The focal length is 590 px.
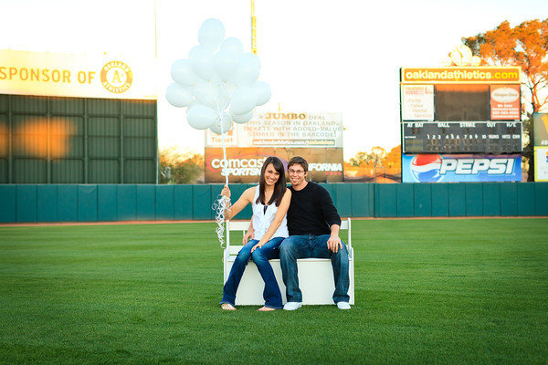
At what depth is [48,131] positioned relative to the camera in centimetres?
2484

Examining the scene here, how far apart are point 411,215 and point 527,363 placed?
22.4 metres

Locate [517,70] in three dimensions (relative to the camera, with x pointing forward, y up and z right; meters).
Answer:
(25.06, 4.76, 10.36)

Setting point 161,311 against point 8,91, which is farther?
point 8,91

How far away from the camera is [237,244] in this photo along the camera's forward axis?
42.3 feet

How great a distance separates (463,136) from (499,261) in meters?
16.3

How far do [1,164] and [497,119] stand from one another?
68.4 feet

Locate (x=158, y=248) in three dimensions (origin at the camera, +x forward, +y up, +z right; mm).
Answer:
(12094, -1360, -2373)

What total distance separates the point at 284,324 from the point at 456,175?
872 inches

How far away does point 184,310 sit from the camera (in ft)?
17.9

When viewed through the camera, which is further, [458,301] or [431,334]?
[458,301]

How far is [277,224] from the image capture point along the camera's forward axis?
225 inches

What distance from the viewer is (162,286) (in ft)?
22.6

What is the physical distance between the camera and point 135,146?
25703mm

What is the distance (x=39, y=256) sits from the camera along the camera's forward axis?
34.5 feet

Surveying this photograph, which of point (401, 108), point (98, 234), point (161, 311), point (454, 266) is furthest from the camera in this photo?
point (401, 108)

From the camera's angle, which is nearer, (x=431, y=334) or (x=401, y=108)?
(x=431, y=334)

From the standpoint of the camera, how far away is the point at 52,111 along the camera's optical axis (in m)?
25.1

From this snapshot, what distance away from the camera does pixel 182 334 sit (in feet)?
14.8

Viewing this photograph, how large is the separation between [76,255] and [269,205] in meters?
6.07

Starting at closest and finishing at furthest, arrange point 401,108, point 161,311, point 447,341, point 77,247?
point 447,341 < point 161,311 < point 77,247 < point 401,108

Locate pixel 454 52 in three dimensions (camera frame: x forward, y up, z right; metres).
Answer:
(25.66, 5.67, 7.86)

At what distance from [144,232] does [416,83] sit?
516 inches
